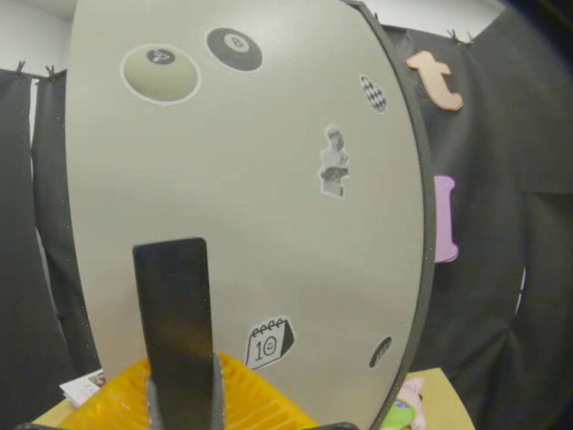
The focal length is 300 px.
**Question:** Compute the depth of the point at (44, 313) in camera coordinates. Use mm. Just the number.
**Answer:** 723

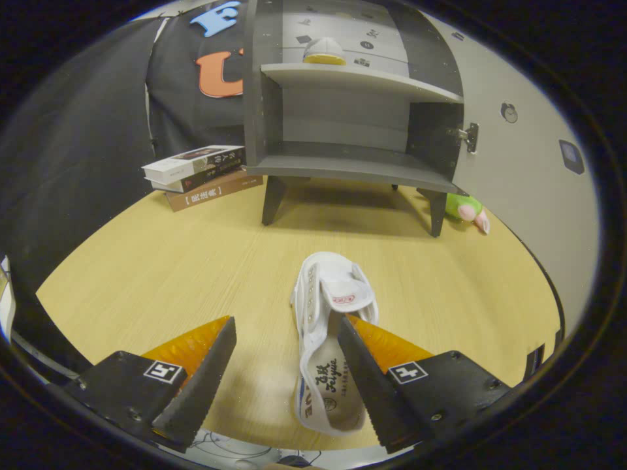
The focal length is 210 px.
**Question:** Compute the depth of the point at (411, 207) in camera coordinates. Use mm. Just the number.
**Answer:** 518

